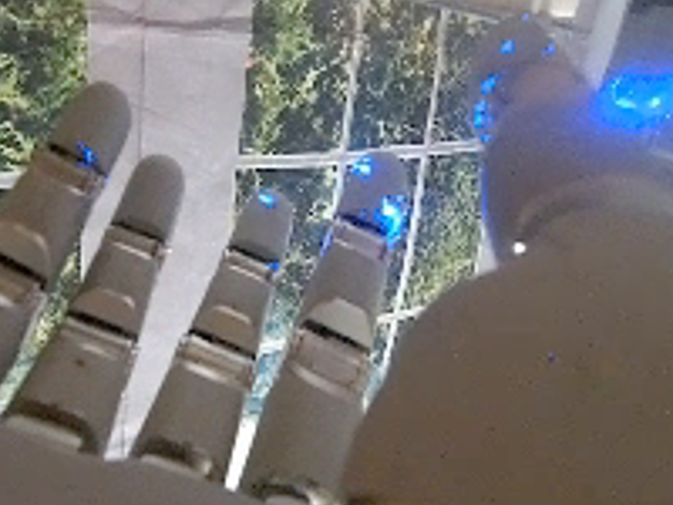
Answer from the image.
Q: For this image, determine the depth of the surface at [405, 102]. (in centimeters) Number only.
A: 81.4
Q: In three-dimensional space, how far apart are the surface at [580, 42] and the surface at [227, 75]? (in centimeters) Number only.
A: 44.7
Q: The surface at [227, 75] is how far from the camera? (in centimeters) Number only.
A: 66.1
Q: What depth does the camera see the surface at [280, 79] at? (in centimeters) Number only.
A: 69.9
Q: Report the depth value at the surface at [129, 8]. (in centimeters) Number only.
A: 58.4
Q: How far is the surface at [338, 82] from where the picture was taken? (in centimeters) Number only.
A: 74.4
